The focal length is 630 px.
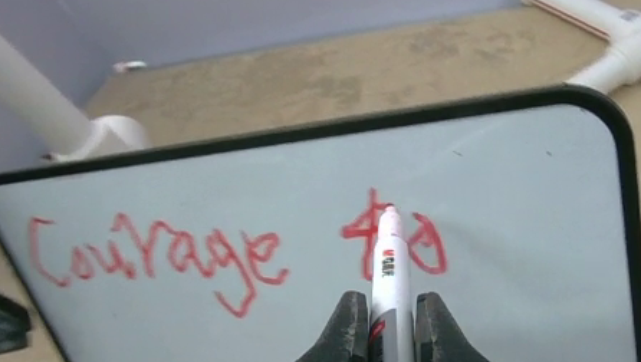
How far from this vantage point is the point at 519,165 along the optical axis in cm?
19.6

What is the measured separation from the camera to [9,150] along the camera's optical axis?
827mm

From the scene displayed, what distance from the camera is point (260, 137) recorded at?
23.6 centimetres

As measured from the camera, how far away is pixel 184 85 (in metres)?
0.805

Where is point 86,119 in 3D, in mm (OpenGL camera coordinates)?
(-124, 32, -358)

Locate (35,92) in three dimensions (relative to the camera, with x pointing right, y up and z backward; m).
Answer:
(-0.140, 0.043, -0.335)

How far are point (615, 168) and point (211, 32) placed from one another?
723mm

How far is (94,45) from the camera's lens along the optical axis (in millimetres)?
948

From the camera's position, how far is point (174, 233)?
0.275m

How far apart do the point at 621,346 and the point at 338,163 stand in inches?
4.69

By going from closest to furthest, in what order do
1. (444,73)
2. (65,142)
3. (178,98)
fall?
(65,142)
(444,73)
(178,98)

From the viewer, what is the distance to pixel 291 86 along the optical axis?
68.8 cm

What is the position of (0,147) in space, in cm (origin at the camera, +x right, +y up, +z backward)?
(-38.5, 3.8, -81.8)

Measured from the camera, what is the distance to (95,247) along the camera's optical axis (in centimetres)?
30.1

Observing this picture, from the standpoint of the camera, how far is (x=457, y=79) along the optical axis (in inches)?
22.21

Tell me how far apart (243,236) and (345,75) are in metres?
0.420

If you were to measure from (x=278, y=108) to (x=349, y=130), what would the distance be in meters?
0.456

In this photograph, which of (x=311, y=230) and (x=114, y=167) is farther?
(x=114, y=167)

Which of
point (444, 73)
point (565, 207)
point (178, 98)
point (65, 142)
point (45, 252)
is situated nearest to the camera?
point (565, 207)

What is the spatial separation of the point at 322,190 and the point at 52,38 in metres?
0.773

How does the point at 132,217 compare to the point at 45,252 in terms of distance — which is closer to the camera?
the point at 132,217

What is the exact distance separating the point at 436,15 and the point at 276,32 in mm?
211

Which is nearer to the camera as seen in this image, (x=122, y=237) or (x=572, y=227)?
(x=572, y=227)
